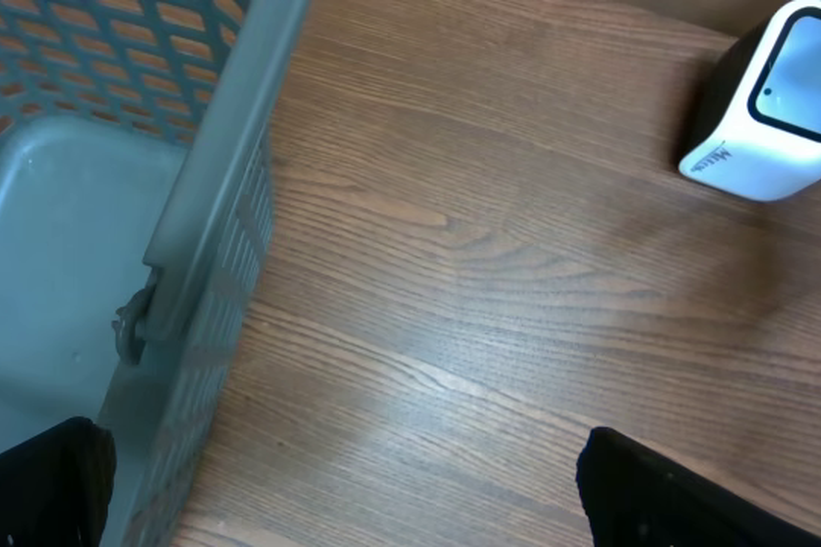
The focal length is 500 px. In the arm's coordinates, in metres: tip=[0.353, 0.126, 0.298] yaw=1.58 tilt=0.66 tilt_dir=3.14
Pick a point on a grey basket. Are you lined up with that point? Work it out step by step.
Grey basket: pixel (32, 126)
Going straight down, the gripper lands at: (335, 393)
Gap right in the image ≈ -0.247 m
Gap up in the image ≈ 0.208 m
Image right, in the arm's axes = (cos(yaw), sin(yaw)) = (cos(1.58), sin(1.58)) = (-0.009, 1.000)
Image up, in the arm's axes = (-sin(yaw), cos(yaw)) = (-1.000, -0.009)
Move = gap right × image right + gap up × image up = -0.247 × (-0.009, 1.000) + 0.208 × (-1.000, -0.009) = (-0.206, -0.249) m
New position = tip + move = (0.353, 0.126) + (-0.206, -0.249) = (0.147, -0.123) m
Length of the move = √((-0.206)² + (-0.249)²) = 0.323 m
Lined up (within 0.02 m)? 0.323 ≥ 0.02, so no
